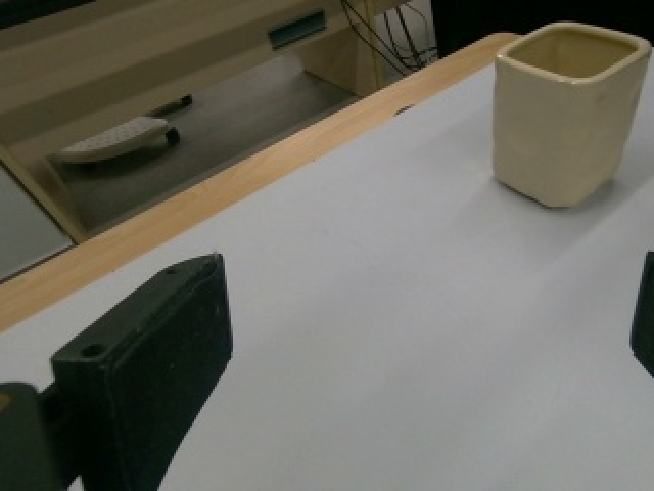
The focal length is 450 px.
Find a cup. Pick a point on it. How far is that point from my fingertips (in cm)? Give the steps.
Where the fingertips would meet: at (420, 275), depth ≈ 11.4 cm
Cup: at (567, 109), depth ≈ 27.7 cm
Ahead = object depth − fingertip depth = 27.7 − 11.4 = 16.3 cm
Right of the fingertips ≈ 10.6 cm
Down from the fingertips ≈ -9.3 cm
Straight-line distance = √(ahead² + right² + down²) = √(16.3² + 10.6² + (-9.3)²) = 21.6 cm
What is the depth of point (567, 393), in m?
0.24
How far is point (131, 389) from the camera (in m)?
0.06
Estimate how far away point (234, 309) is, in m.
0.32
